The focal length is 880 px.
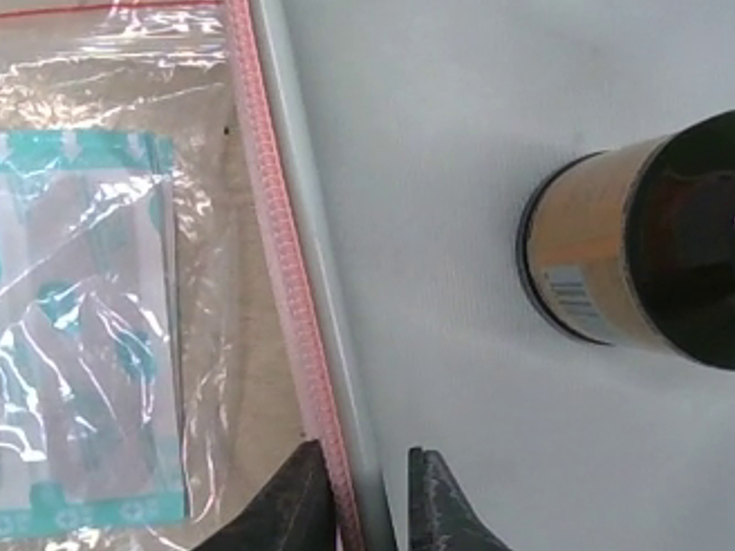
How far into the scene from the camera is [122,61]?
0.197m

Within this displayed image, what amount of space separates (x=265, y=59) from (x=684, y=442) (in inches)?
5.78

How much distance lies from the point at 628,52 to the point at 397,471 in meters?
0.114

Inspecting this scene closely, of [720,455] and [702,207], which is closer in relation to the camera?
[702,207]

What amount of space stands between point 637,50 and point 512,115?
0.035 metres

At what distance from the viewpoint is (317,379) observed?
124mm

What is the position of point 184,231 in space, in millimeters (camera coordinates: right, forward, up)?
(-40, 198, 9)

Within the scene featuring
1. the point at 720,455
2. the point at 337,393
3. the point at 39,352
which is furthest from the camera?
the point at 720,455

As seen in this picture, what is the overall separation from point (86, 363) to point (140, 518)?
0.122 feet

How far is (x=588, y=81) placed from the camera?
20.6 cm

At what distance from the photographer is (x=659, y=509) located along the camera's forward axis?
0.695 feet

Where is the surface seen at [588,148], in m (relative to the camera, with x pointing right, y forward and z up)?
(0.052, 0.206, 0.030)

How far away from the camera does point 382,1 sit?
0.201 metres

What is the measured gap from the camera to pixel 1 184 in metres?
0.190

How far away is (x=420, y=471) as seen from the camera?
0.127m

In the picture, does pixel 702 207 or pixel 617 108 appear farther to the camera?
pixel 617 108

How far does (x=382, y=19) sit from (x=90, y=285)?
88 millimetres

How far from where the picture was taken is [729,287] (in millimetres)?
127

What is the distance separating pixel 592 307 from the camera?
0.560 ft

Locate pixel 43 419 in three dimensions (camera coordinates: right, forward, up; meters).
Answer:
(-0.070, 0.193, -0.032)

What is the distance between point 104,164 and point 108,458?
65 mm

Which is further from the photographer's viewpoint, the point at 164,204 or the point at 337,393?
the point at 164,204

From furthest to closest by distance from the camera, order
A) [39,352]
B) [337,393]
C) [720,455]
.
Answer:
[720,455] → [39,352] → [337,393]
